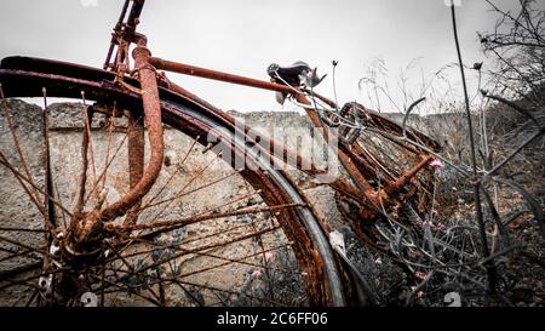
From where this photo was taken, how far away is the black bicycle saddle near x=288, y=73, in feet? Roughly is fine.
~5 feet
